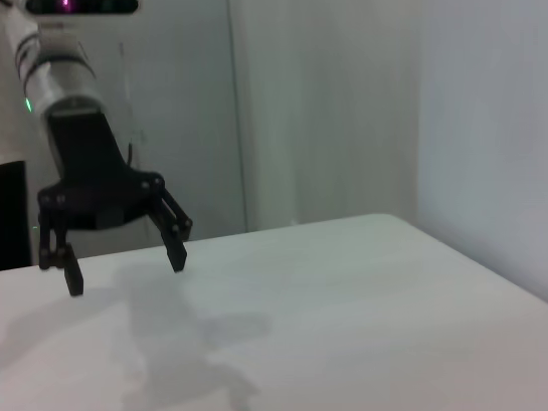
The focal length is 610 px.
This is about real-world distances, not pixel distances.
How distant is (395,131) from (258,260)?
1.082ft

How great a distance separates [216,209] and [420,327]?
1380mm

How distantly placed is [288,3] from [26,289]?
858 mm

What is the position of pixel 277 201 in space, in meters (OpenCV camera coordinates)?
(0.008, -0.011, 1.592)

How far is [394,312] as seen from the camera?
65.2cm

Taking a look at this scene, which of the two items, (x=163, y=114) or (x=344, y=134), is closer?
(x=344, y=134)

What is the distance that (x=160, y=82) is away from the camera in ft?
5.98

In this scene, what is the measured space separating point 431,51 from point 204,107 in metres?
1.10

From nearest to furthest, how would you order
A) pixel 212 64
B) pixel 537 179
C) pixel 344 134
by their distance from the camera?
1. pixel 537 179
2. pixel 344 134
3. pixel 212 64

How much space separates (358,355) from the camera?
574 millimetres

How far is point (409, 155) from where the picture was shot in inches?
36.59

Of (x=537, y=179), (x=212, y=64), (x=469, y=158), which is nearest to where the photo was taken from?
(x=537, y=179)

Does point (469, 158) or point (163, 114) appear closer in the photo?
point (469, 158)

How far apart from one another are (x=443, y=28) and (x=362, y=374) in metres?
0.48

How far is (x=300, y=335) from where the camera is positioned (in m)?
0.61

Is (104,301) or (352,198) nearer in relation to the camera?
(104,301)

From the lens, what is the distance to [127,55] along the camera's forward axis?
1803 mm

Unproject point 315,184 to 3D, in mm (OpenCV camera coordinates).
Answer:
(89, -46, 1315)

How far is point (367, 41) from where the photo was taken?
3.278 ft

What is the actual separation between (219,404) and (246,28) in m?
1.27

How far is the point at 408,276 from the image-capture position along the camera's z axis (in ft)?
2.42

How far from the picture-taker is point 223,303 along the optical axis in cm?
67.6

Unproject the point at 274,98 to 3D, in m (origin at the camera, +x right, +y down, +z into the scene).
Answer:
(0.000, -0.262, 1.491)
